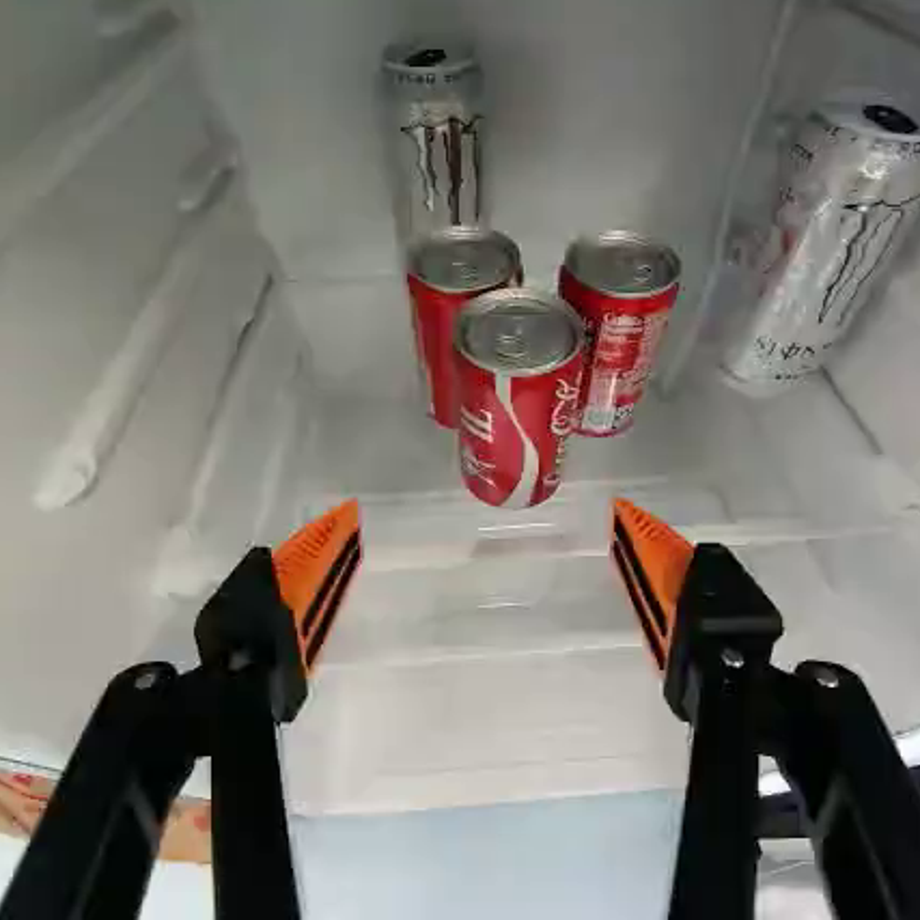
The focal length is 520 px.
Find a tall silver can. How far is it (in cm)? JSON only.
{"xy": [865, 156], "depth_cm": 21.3}
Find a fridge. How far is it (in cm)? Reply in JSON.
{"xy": [95, 339], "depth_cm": 22.0}
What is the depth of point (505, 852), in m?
0.478
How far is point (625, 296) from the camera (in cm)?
23.0
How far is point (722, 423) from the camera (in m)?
0.456
